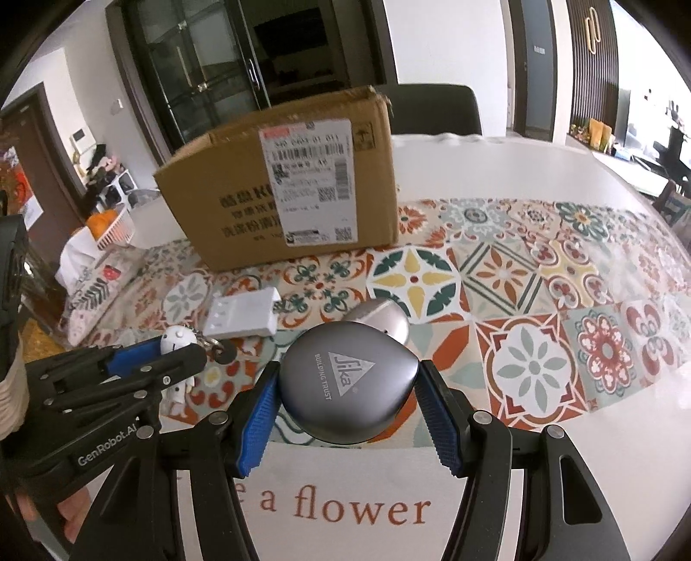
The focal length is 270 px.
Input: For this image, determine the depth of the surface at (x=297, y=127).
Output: 176 millimeters
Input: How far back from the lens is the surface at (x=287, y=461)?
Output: 161 millimeters
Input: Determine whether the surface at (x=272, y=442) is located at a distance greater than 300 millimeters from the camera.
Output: no
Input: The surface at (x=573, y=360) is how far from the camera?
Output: 160 millimeters
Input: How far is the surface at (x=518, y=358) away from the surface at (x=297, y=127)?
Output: 252 millimeters
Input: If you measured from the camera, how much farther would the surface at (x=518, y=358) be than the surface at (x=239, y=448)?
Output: 110 millimeters
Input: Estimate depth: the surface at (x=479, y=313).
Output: 210 millimeters
